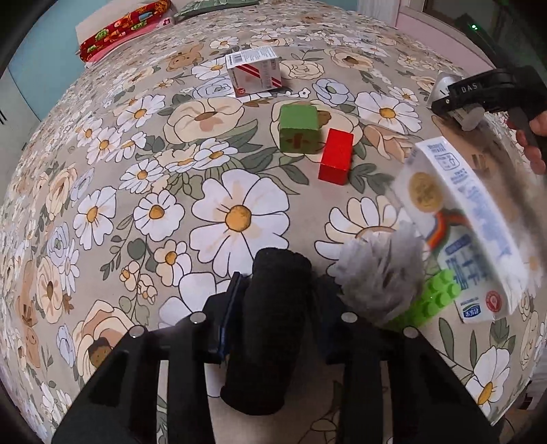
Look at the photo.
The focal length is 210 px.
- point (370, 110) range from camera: 0.186 meters
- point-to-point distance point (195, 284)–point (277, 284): 0.059 meters
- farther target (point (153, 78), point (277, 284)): point (153, 78)
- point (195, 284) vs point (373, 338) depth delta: 0.058 meters
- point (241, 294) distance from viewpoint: 0.101 meters
